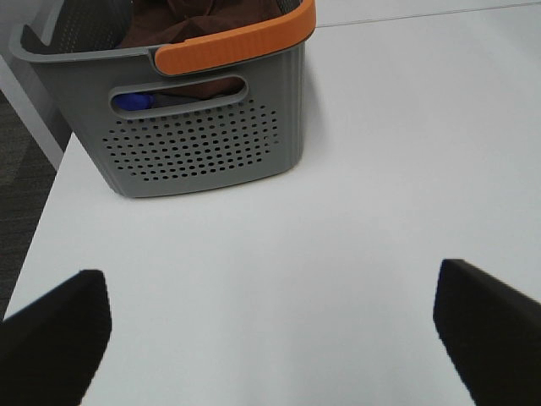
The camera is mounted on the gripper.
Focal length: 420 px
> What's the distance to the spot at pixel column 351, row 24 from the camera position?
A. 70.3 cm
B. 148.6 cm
A. 70.3 cm
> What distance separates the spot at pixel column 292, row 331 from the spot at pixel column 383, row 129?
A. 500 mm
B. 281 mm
B. 281 mm
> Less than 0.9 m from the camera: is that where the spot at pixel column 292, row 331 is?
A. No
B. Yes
B. Yes
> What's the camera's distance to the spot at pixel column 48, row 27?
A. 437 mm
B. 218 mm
A. 437 mm
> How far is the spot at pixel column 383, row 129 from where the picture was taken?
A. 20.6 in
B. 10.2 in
A. 20.6 in
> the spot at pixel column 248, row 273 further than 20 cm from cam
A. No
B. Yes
B. Yes
